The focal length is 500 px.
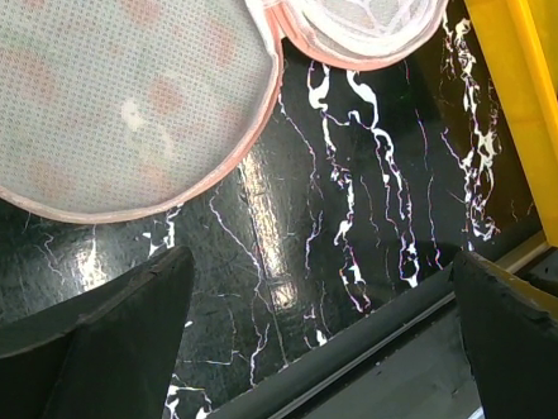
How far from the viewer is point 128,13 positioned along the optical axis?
0.905 feet

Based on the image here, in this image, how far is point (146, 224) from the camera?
29.3 centimetres

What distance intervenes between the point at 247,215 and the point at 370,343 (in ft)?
0.529

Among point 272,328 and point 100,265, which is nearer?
point 100,265

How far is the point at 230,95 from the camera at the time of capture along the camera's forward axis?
31.3 cm

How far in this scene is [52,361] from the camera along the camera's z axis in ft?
0.257

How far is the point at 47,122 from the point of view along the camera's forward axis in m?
0.261

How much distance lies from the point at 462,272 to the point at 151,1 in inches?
9.17

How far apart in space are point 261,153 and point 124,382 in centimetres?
23.9

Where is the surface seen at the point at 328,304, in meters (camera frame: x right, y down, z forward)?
(0.038, 0.071, 0.373)

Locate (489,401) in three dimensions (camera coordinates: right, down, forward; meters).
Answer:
(0.049, 0.045, 0.112)

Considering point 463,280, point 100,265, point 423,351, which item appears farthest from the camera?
point 423,351

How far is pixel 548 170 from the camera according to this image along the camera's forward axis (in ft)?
1.545

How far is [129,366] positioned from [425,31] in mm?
342

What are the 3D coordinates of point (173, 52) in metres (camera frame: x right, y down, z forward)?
(-0.061, -0.091, 0.291)

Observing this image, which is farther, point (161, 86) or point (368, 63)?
point (368, 63)

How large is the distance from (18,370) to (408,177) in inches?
14.63

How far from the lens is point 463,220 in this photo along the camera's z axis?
1.496 ft

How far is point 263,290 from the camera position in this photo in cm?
34.1

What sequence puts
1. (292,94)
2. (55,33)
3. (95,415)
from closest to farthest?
(95,415) < (55,33) < (292,94)

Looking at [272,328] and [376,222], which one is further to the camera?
[376,222]

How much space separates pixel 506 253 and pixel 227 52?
1.200 feet

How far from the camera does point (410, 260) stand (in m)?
0.419
